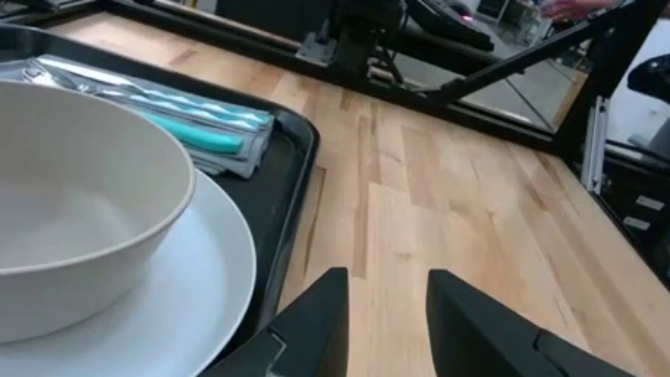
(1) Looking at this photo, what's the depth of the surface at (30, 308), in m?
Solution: 0.191 metres
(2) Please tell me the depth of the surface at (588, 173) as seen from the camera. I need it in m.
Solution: 0.698 metres
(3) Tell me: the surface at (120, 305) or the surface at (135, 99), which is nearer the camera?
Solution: the surface at (120, 305)
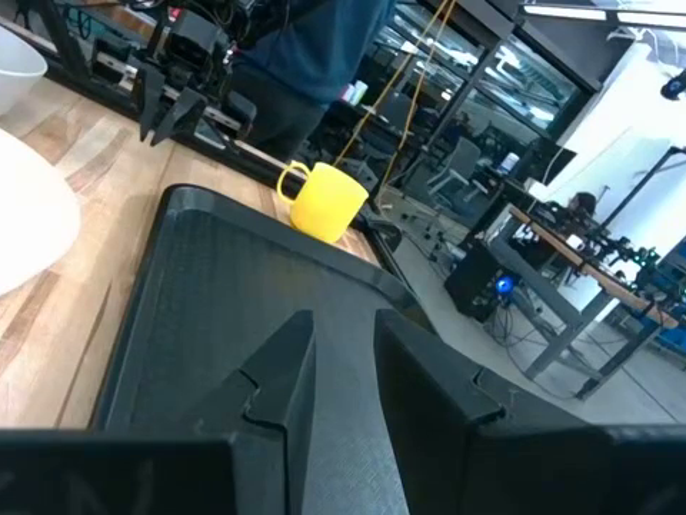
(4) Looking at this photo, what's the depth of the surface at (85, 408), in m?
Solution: 0.246 metres
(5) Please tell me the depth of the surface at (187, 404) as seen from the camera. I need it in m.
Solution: 0.285 metres
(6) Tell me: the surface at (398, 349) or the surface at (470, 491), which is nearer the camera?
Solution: the surface at (470, 491)
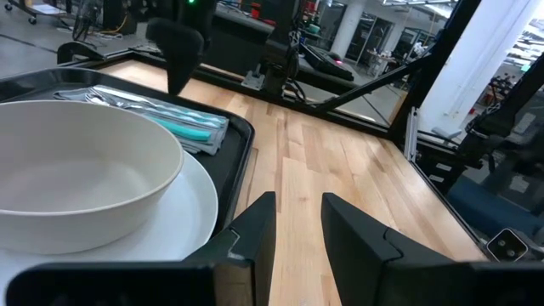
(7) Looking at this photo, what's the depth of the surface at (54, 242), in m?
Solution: 0.188 metres
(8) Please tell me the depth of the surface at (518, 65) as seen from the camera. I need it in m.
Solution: 3.368 metres
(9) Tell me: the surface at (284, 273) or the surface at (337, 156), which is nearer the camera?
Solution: the surface at (284, 273)
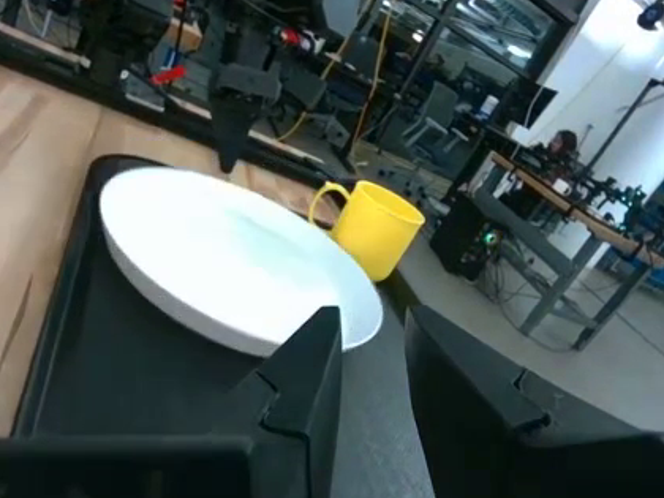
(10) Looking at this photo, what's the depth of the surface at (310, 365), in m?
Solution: 0.077 metres
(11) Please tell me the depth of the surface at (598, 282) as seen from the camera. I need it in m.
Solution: 3.553 metres
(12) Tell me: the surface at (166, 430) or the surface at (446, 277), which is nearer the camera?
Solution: the surface at (166, 430)
